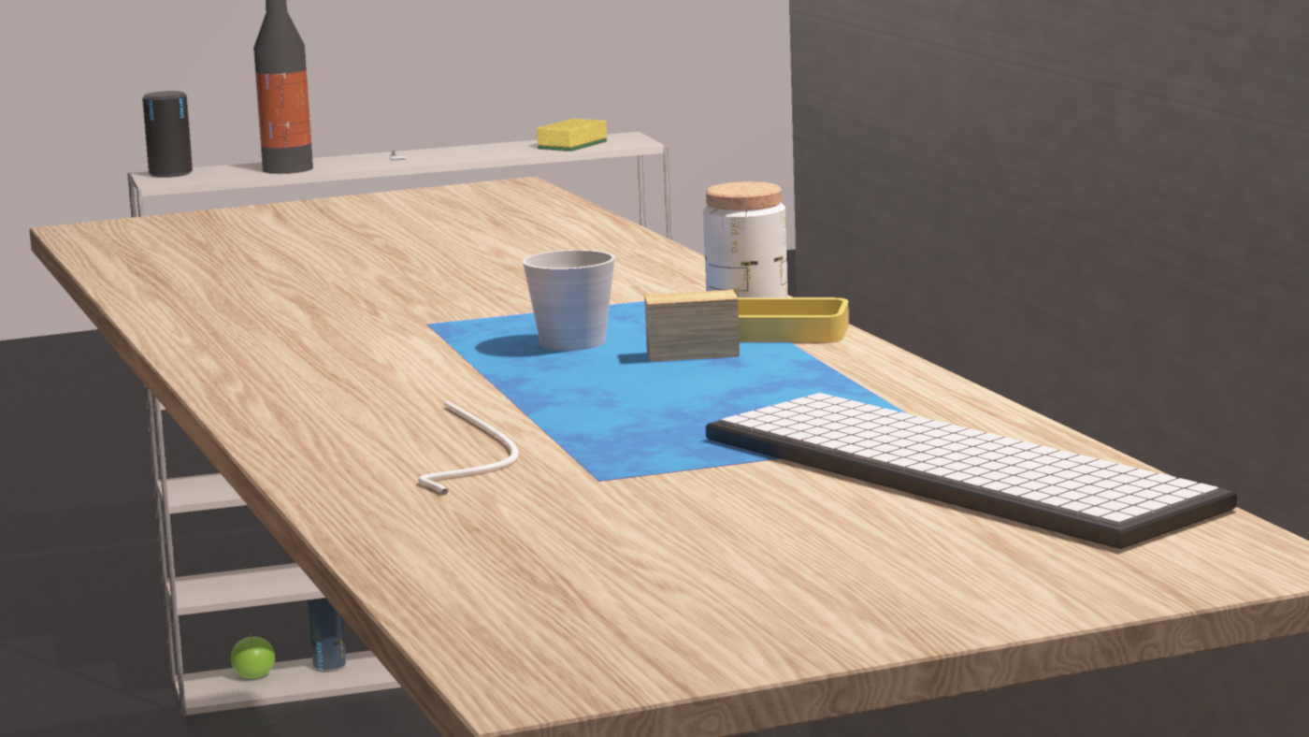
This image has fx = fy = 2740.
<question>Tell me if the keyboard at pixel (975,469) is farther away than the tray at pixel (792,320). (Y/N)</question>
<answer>N</answer>
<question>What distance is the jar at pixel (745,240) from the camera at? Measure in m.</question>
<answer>2.62 m</answer>
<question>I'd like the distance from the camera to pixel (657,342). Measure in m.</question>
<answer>2.49 m</answer>
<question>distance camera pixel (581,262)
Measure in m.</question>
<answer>2.60 m</answer>
